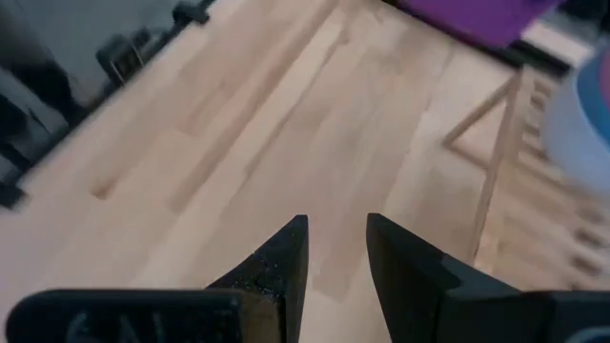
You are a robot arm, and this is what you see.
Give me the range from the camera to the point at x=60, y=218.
14.6 in

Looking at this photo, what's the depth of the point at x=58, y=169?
15.4 in

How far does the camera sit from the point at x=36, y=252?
13.8 in

